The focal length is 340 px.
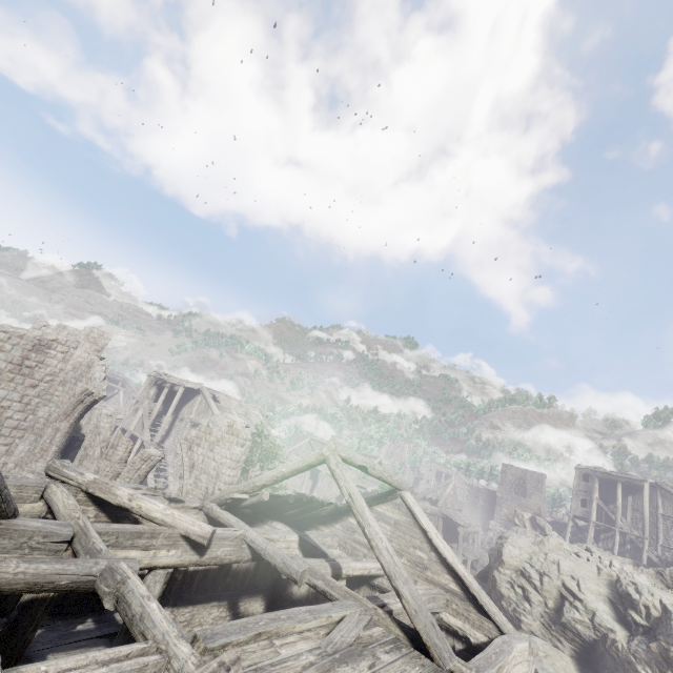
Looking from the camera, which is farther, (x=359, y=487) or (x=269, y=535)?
(x=359, y=487)

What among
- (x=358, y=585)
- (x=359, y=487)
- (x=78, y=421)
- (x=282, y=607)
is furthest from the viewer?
(x=359, y=487)

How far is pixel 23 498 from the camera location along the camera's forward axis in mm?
7902

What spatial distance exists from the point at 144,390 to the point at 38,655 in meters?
29.6

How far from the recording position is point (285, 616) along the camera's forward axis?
19.7 ft

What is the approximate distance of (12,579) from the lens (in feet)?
15.7

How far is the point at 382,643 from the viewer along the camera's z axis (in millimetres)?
6539

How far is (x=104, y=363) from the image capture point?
20.6 meters

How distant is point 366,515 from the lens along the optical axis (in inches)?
334

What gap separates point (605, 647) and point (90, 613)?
19.4 metres

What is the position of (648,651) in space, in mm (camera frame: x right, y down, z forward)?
(11850, 11970, 12789)

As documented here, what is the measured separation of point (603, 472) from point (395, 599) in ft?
136

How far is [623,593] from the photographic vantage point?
1502 centimetres

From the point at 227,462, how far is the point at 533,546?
1769 centimetres

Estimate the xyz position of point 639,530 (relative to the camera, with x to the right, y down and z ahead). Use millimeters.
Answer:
(31498, 20144, 34938)

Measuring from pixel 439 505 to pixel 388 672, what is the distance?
31.4 metres

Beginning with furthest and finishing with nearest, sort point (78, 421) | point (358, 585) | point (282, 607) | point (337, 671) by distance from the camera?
point (78, 421) → point (282, 607) → point (358, 585) → point (337, 671)

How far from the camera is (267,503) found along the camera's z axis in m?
12.0

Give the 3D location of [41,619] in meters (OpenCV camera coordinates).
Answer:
(-5.54, 5.33, 6.32)

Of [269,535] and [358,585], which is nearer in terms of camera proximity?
[269,535]

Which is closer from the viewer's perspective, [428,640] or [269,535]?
[428,640]

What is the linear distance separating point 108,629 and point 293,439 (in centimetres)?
5747

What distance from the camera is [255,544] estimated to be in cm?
975
